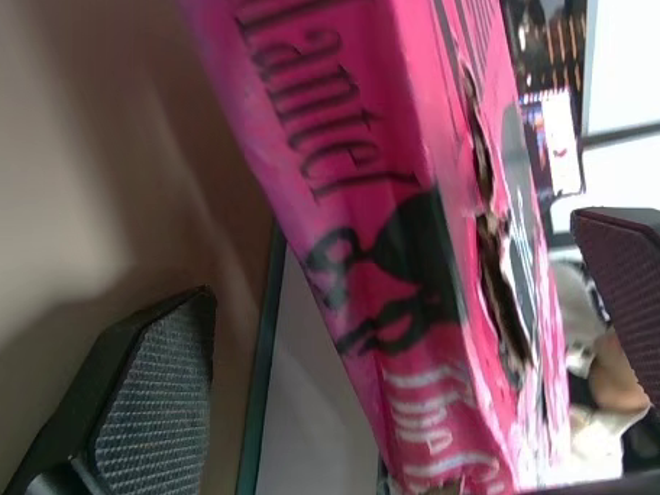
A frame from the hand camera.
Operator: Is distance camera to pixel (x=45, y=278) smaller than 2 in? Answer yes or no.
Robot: No.
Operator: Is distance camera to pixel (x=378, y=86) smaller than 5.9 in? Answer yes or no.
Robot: Yes.
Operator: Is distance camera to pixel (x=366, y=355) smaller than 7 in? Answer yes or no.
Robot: Yes.
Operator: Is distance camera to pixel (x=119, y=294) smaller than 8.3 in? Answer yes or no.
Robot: Yes.
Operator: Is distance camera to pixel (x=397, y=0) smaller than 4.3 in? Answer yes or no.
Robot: Yes.
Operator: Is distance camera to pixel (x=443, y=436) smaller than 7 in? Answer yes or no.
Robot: Yes.
